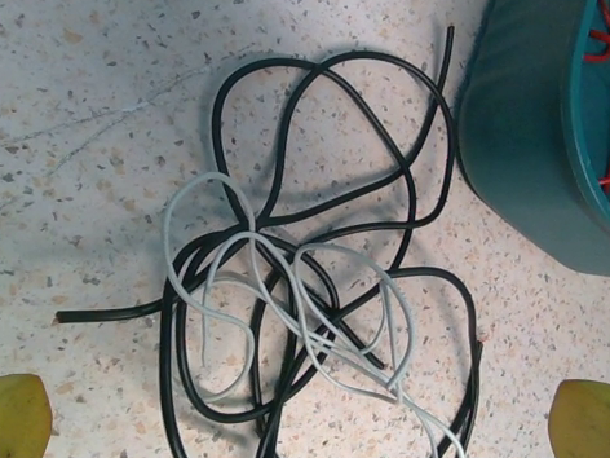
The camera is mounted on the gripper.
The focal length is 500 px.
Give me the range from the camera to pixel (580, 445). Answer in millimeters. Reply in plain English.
In this image, the depth of pixel (580, 445) is roughly 86 mm.

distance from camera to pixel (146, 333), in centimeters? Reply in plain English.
Pixel (146, 333) sits 15.9 cm from the camera.

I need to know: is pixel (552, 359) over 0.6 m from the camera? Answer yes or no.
no

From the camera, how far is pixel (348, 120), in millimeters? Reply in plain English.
Pixel (348, 120) sits 207 mm from the camera.

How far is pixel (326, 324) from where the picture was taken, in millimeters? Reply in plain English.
Looking through the camera, pixel (326, 324) is about 183 mm away.

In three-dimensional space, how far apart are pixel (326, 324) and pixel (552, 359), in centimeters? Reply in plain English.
From pixel (326, 324) to pixel (552, 359) it is 16.5 cm.

